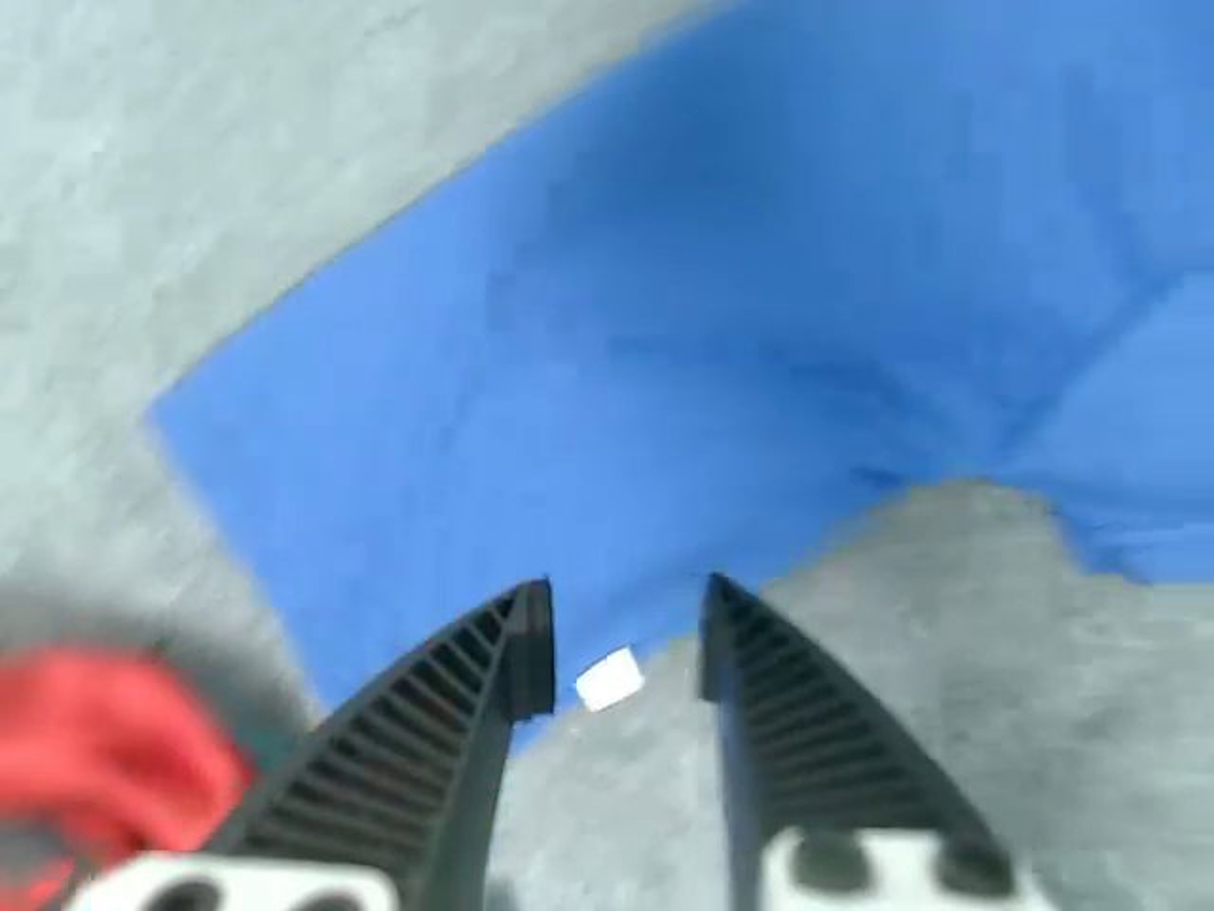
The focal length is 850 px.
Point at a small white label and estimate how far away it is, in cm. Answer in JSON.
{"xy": [607, 676], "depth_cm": 25.2}
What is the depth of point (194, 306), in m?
0.27
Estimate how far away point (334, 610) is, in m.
0.26
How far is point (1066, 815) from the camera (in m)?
0.23
